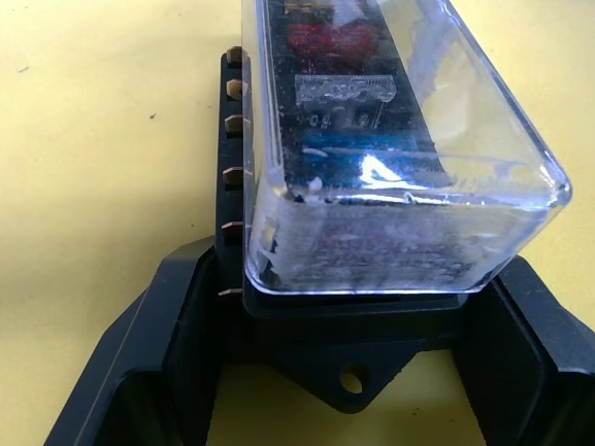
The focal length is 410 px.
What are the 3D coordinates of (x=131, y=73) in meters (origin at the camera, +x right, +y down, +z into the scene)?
(-0.061, -0.055, 0.147)

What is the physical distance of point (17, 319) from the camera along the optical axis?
94mm

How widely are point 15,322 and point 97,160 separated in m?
0.052

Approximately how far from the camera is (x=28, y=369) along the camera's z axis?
87 mm

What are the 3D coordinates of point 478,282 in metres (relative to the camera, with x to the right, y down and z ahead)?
(0.031, 0.010, 0.070)

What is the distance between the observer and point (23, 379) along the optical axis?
0.086m

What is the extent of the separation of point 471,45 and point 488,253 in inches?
1.85

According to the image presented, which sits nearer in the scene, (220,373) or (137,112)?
(220,373)

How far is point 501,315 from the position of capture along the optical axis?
67 mm

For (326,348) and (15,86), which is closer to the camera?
(326,348)

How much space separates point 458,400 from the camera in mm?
85

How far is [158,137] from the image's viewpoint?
5.04 inches

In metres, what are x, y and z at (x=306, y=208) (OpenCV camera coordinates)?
(0.001, -0.002, 0.054)

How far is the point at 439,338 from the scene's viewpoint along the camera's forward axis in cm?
7.8

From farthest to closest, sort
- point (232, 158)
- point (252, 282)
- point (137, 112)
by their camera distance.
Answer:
1. point (137, 112)
2. point (232, 158)
3. point (252, 282)

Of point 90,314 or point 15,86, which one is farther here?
point 15,86

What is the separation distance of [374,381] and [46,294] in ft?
0.260

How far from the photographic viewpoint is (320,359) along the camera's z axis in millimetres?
75

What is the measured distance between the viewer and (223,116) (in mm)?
102

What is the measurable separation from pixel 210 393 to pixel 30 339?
0.046 meters

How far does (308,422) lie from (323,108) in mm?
60

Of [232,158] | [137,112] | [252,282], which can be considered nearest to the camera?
[252,282]

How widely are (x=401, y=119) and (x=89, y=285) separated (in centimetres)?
8.2
